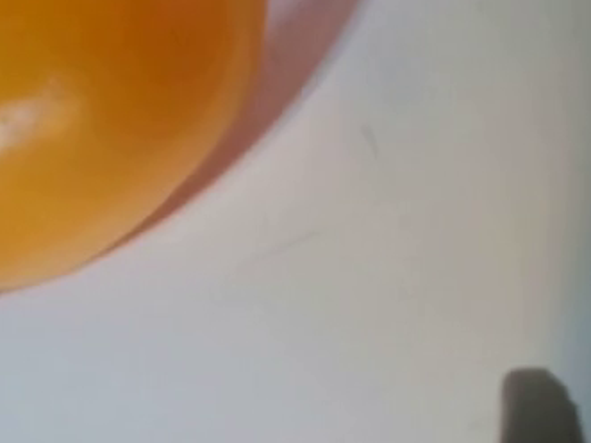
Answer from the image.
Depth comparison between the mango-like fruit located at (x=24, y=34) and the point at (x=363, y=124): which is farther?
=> I'd go with the point at (x=363, y=124).
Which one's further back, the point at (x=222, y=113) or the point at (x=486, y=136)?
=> It would be the point at (x=486, y=136).
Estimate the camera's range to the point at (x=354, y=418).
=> The depth is 18.5 cm.
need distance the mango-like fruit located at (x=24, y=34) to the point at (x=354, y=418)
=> The distance is about 9.0 cm.
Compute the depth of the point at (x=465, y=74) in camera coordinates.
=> Roughly 17.4 cm.
